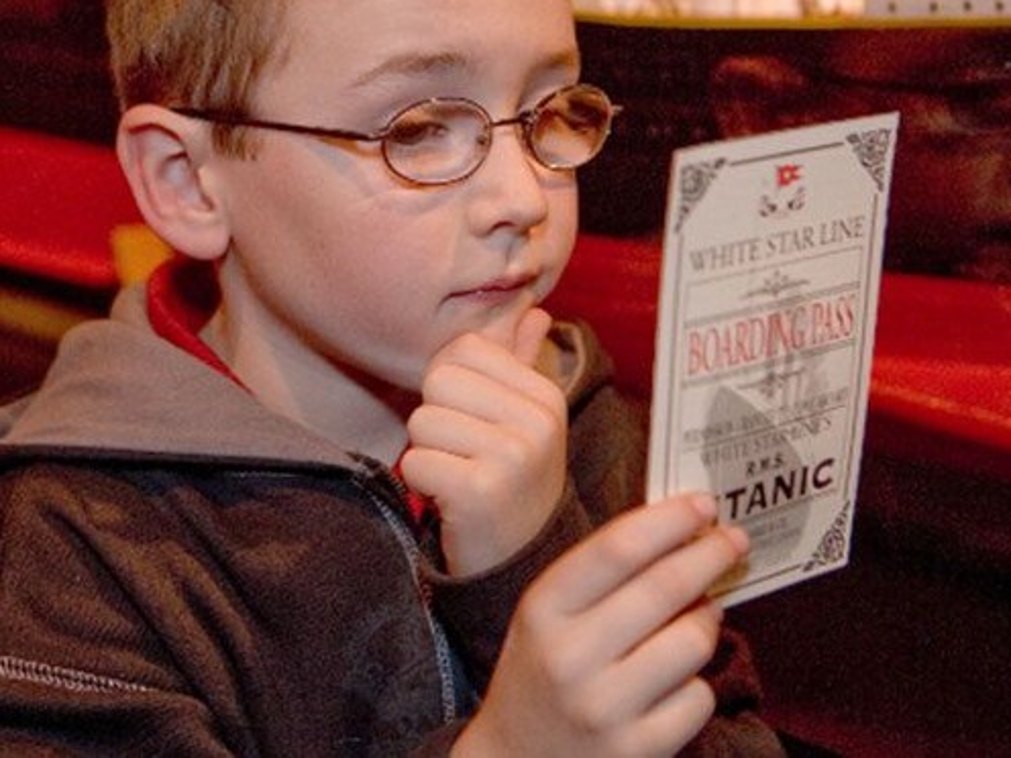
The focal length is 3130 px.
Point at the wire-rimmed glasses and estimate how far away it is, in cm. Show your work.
Location: (465, 131)
Opposite edges: (174, 111), (612, 123)
Apparent size = √((612 - 174)² + (123 - 111)²) = 438 px
True size ≈ 13.9 cm
Distance from the camera = focal length × true size / apparent size = 3130 × 13.9 / 438 = 99.3 cm
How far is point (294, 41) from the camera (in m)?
1.016
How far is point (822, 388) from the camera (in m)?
0.940
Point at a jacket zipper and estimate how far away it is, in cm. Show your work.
Location: (416, 571)
Opposite edges: (371, 459), (457, 716)
Apparent size = √((457 - 371)² + (716 - 459)²) = 271 px
True size ≈ 9.0 cm
Distance from the camera = focal length × true size / apparent size = 3130 × 9.0 / 271 = 103.9 cm
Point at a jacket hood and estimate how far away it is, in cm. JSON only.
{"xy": [164, 408], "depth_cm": 104.7}
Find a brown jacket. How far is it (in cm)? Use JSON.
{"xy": [235, 569], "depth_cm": 102.8}
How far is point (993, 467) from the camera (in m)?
1.121
